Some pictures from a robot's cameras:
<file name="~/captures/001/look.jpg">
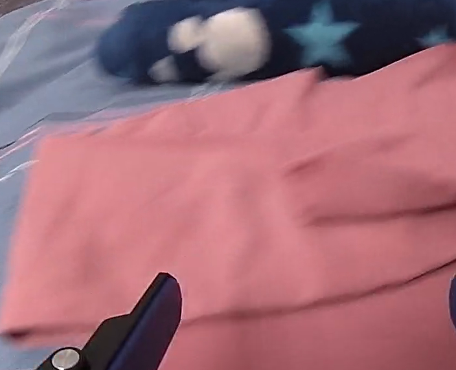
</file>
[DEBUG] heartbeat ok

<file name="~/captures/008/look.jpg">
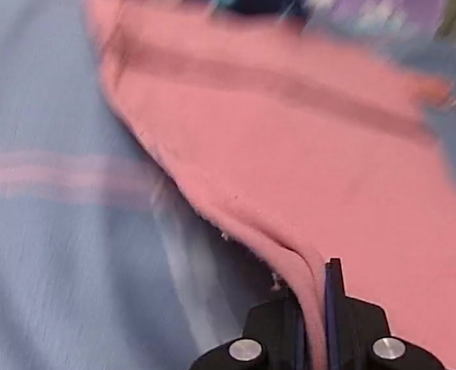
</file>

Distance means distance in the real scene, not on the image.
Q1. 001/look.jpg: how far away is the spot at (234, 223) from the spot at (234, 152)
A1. about 5.7 centimetres

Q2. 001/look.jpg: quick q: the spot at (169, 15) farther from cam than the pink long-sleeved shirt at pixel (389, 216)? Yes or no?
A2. yes

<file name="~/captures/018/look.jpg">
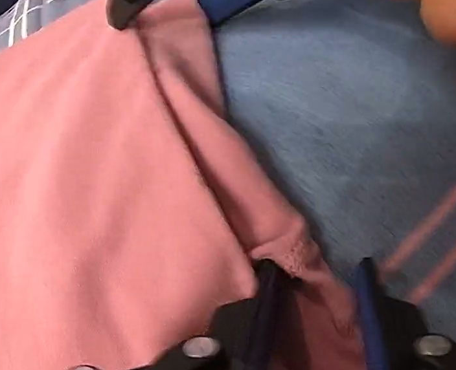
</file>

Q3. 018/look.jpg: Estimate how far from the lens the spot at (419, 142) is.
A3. about 13.3 centimetres

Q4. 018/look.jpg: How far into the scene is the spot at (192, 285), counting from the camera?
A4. about 11.6 centimetres

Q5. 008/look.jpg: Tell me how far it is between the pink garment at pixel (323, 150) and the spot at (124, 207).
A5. about 17.9 centimetres

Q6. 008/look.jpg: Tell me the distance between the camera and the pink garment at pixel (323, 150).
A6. about 32.8 centimetres

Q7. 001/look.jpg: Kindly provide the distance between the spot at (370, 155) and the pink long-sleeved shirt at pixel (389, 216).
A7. about 4.8 centimetres

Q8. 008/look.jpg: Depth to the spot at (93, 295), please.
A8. about 18.3 centimetres

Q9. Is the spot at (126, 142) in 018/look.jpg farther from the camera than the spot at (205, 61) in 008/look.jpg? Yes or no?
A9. no

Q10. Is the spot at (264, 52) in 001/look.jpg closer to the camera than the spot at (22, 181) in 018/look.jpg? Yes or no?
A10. no

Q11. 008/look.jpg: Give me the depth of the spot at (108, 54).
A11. about 32.2 centimetres

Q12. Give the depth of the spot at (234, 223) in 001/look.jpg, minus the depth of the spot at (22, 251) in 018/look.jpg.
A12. 6.1 centimetres

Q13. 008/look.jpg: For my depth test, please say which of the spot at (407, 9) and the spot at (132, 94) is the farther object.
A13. the spot at (407, 9)

